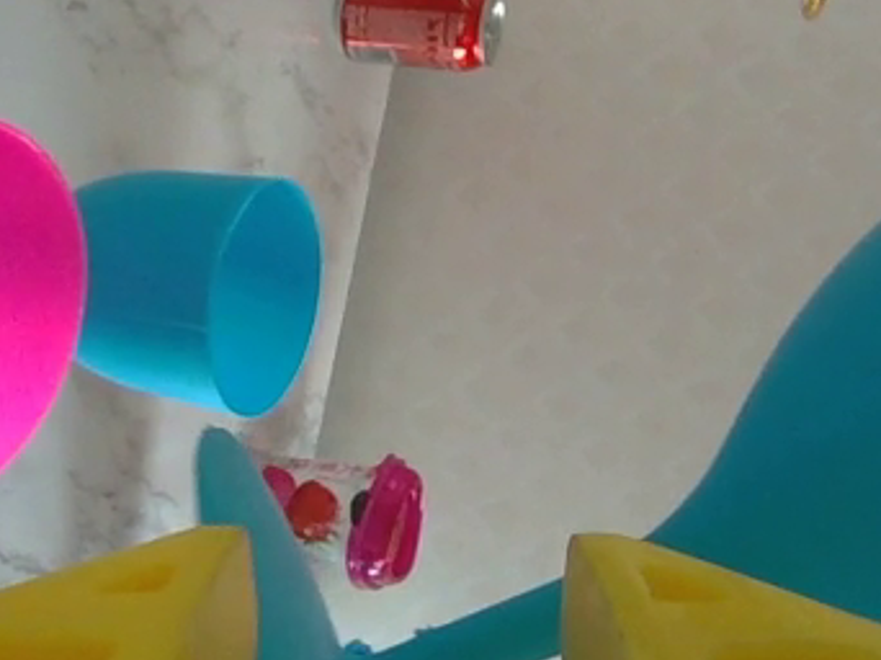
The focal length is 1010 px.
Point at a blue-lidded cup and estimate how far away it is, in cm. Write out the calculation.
Position in the image: (204, 261)
Endpoints: (199, 174), (199, 403)
Span in pixels = 403 - 174 = 229 px
Real span ≈ 7.6 cm
Depth = focal length · real span / span in pixels = 1010 · 7.6 / 229 = 33.5 cm
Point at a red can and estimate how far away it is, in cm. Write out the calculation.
Position in the image: (410, 21)
Endpoints: (339, 14), (501, 30)
Span in pixels = √((501 - 339)² + (30 - 14)²) = 163 px
Real span ≈ 12.0 cm
Depth = focal length · real span / span in pixels = 1010 · 12.0 / 163 = 74.4 cm
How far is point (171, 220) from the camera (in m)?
0.323
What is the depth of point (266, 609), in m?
0.108
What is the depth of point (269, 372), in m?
0.366
